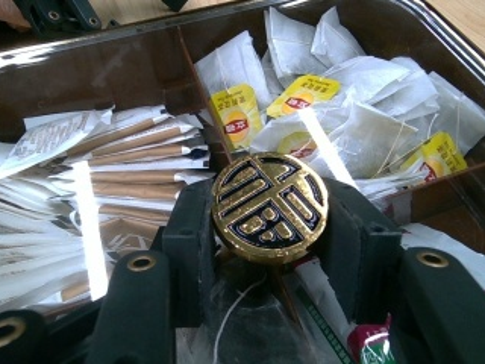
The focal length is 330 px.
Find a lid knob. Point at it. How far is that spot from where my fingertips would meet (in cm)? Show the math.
Where the fingertips would meet: pixel (263, 201), depth ≈ 11.2 cm
Lid knob: pixel (269, 207), depth ≈ 8.9 cm
Forward = object depth - fingertip depth = 8.9 - 11.2 = -2.3 cm
Right of the fingertips ≈ 0.0 cm
Down from the fingertips ≈ 0.0 cm
Straight-line distance = √(forward² + right² + down²) = √((-2.3)² + 0.0² + 0.0²) = 2.3 cm
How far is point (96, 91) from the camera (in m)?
0.19
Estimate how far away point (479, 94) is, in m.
0.15
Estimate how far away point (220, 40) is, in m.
0.18
